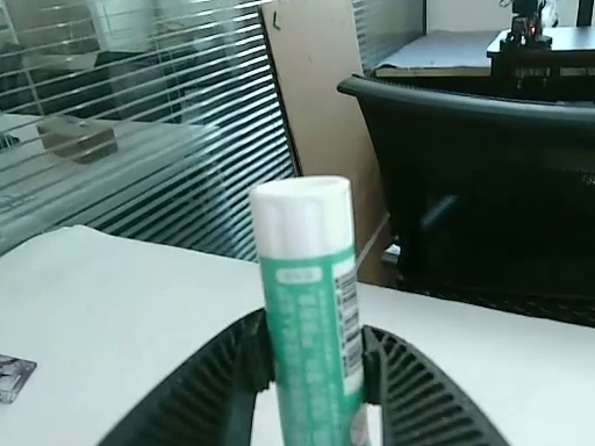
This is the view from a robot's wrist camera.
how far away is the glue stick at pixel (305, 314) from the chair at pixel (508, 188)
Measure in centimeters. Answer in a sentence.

A string stretched from the chair at pixel (508, 188) to the glue stick at pixel (305, 314) would measure 47 cm.

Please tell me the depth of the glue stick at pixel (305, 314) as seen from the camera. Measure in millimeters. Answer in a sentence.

The camera sees the glue stick at pixel (305, 314) at a depth of 118 mm.

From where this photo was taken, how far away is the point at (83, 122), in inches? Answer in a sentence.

From the viewpoint of this photo, the point at (83, 122) is 33 in away.

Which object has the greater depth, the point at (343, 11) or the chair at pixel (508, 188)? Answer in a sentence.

Ranking the point at (343, 11) and the chair at pixel (508, 188) by depth, the farther comes out as the point at (343, 11).

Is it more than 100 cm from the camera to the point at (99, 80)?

No.

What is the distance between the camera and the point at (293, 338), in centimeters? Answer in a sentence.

The point at (293, 338) is at a depth of 12 cm.

